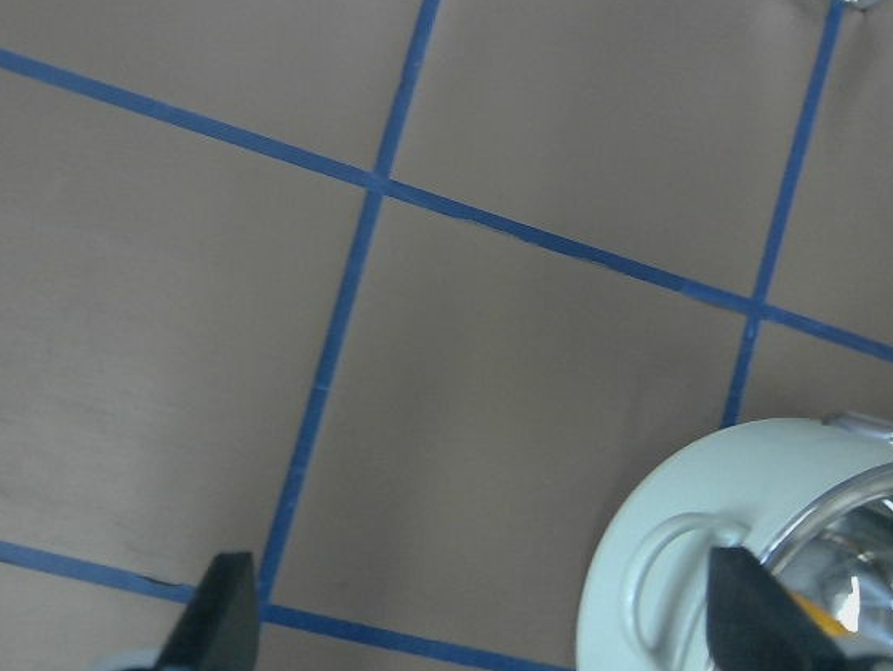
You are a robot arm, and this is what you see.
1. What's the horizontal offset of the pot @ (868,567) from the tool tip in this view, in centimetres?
Probably 24.0 cm to the right.
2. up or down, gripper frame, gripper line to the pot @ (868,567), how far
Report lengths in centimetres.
Around 11.8 cm down, I think.
